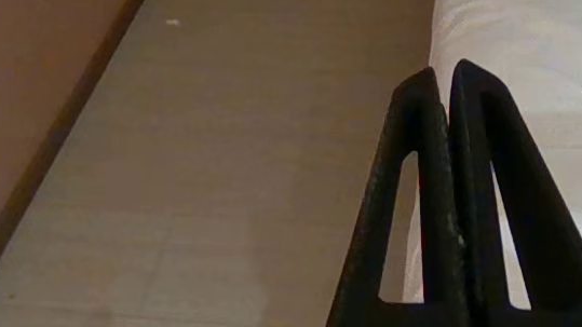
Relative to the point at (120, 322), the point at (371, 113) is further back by 22 cm.
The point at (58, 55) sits 136 cm from the camera.
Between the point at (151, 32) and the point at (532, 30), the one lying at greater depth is the point at (151, 32).
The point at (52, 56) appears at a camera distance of 134 cm.
